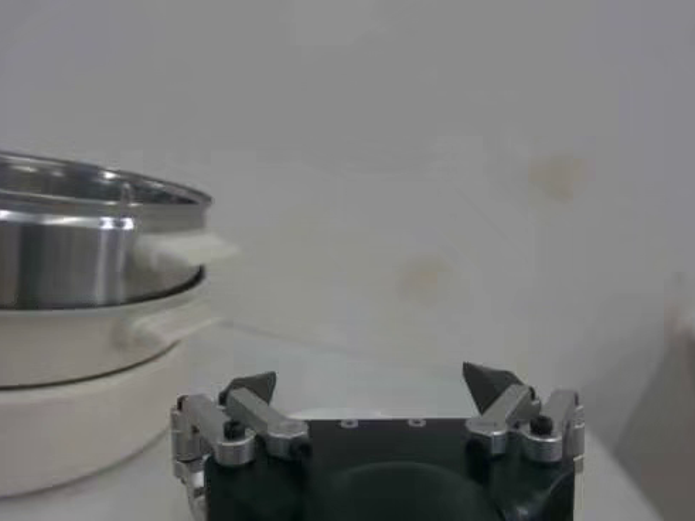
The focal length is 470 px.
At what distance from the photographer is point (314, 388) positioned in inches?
25.27

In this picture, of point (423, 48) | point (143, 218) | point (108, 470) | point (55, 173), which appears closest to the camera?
point (143, 218)

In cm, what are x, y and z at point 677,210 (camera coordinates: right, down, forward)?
(46.5, -7.1, 65.1)

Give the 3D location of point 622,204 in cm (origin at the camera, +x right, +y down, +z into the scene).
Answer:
(38.8, -7.9, 65.4)

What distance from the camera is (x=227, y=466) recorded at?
0.140 m

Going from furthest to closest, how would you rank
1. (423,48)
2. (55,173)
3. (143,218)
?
(423,48) → (55,173) → (143,218)

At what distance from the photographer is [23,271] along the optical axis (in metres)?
0.283

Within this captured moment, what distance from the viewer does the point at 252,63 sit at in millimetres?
672

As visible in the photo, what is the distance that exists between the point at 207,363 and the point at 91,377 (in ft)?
0.961

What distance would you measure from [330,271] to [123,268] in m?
0.390

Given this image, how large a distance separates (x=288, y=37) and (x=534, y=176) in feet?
1.312

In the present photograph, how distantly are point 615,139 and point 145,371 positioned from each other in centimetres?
65.2

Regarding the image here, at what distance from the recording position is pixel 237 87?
0.676 metres

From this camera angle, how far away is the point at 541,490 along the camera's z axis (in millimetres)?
130

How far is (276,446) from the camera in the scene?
0.145m

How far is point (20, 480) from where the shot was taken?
0.315 m

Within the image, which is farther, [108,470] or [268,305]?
[268,305]

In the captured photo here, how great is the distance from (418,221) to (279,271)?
0.710 feet

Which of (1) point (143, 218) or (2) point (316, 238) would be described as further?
(2) point (316, 238)

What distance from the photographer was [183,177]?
694 millimetres

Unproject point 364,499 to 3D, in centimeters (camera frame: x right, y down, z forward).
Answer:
(0.4, 6.4, 12.3)

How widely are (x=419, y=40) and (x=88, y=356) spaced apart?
1.864 feet

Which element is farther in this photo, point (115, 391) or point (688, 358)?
point (688, 358)
